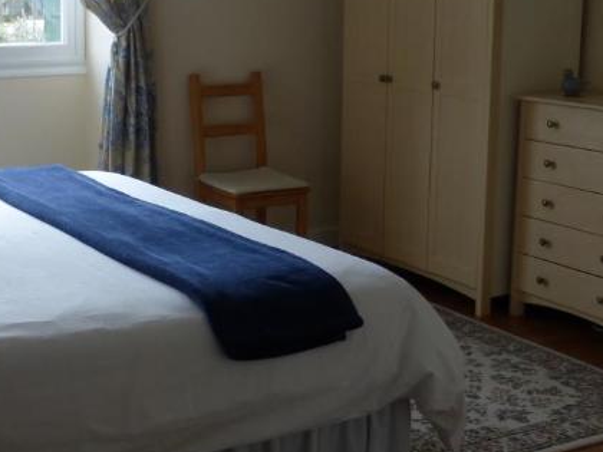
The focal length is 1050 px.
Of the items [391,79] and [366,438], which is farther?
[391,79]

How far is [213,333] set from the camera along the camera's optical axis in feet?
7.79

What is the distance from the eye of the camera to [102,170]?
15.7 feet

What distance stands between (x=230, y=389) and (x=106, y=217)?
0.92 metres

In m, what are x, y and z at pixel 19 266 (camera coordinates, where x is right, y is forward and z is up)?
(-0.72, 2.64, -0.10)

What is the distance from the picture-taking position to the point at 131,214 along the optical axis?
3.12m

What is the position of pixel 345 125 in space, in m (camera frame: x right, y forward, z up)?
(0.21, 5.23, 0.50)

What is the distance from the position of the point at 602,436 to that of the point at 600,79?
177 centimetres

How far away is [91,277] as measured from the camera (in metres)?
2.55

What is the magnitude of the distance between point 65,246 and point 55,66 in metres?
2.29

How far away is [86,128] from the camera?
5.05 metres

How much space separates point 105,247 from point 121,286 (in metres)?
0.33

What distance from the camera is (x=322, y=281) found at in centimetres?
255

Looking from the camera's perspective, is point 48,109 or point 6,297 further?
point 48,109

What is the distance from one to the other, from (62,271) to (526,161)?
2.44m

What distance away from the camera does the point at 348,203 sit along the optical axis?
5279mm

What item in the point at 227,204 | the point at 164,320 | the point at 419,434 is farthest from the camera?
the point at 227,204

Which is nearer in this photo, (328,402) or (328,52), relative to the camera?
(328,402)

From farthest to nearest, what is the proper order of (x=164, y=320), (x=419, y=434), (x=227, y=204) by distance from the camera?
(x=227, y=204) > (x=419, y=434) > (x=164, y=320)

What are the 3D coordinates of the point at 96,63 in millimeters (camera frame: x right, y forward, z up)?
(-978, 4941, 776)

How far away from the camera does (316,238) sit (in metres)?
5.54

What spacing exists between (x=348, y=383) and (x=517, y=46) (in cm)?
230

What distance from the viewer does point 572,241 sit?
4320 mm
